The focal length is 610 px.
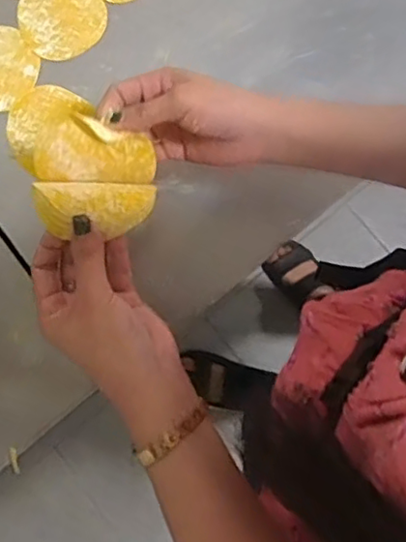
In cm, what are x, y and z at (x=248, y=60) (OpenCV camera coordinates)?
(4.3, -19.6, 54.6)

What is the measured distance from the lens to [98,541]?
1.292m

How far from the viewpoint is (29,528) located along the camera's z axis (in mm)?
1250

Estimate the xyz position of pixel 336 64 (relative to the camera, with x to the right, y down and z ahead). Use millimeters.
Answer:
(125, -192, 547)

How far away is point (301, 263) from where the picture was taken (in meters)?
1.287

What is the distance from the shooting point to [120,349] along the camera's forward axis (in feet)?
1.266

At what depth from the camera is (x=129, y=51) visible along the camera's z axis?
21.21 inches

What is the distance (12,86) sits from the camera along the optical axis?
20.98 inches

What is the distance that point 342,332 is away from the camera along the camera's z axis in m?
0.434

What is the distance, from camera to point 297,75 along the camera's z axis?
1.791 feet

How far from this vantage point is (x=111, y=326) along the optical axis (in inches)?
15.29
